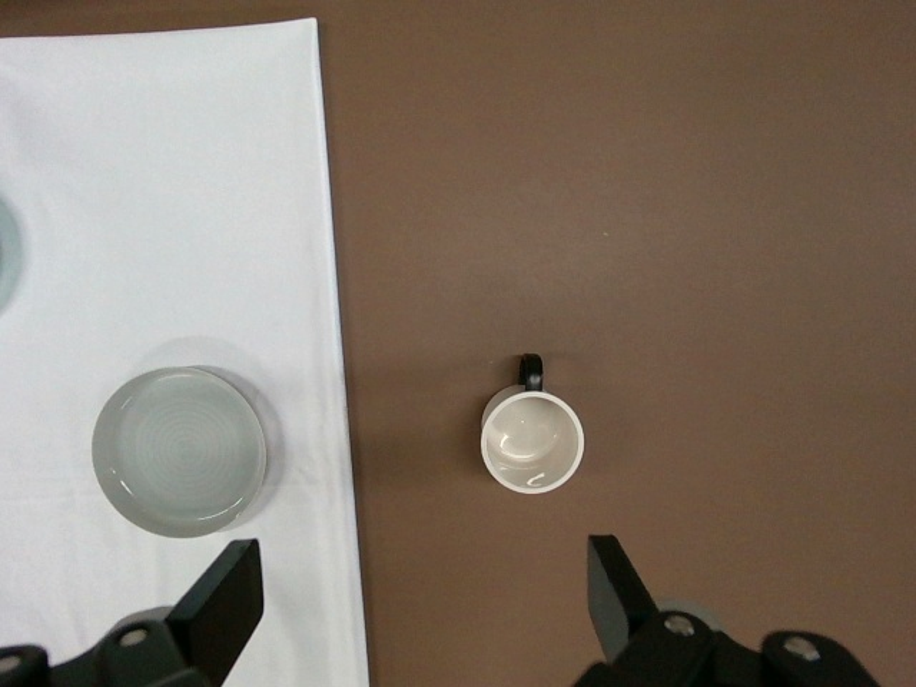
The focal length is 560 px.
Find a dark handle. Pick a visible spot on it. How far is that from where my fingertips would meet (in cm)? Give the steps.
Where the fingertips would meet: at (425, 547), depth ≈ 16.4 cm
Dark handle: at (533, 368), depth ≈ 54.3 cm
Forward = object depth - fingertip depth = 54.3 - 16.4 = 37.9 cm
Right of the fingertips ≈ 8.1 cm
Down from the fingertips ≈ -3.7 cm
Total distance = √(forward² + right² + down²) = √(37.9² + 8.1² + (-3.7)²) = 38.9 cm
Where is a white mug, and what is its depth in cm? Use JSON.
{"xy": [533, 440], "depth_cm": 58.5}
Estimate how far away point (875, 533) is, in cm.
58.9
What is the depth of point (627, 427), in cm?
58.7
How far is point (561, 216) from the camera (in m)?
0.572
